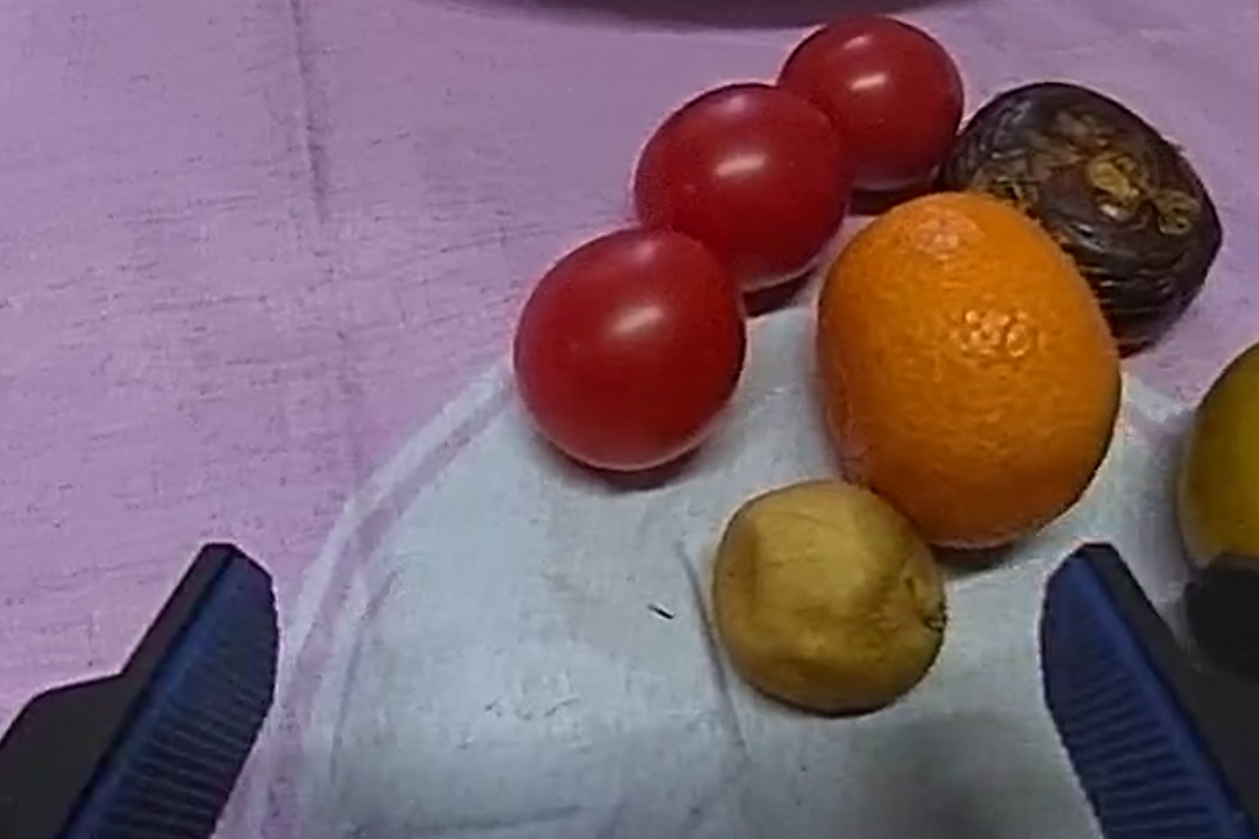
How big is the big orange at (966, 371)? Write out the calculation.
Real size ≈ 4.2 cm
Endpoints: (909, 200), (1021, 535)
Size in the image = sqrt((1021 - 909)^2 + (535 - 200)^2) = 353 px
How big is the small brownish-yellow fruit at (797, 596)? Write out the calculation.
Real size ≈ 2.7 cm
Endpoints: (711, 596), (944, 596)
Size in the image = 944 - 711 = 233 px
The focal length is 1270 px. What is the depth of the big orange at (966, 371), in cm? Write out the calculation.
Depth = focal length * real size / size in the image = 1270 * 4.2 / 353 = 15.1 cm
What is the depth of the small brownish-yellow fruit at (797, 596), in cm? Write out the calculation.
Depth = focal length * real size / size in the image = 1270 * 2.7 / 233 = 14.7 cm
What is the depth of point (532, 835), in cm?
13.6
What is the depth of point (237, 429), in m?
0.166
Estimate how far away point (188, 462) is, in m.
0.162
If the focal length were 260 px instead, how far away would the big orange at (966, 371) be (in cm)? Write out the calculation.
Depth = focal length * real size / size in the image = 260 * 4.2 / 353 = 3.1 cm
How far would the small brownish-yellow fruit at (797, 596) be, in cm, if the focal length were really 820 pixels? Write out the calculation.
Depth = focal length * real size / size in the image = 820 * 2.7 / 233 = 9.5 cm
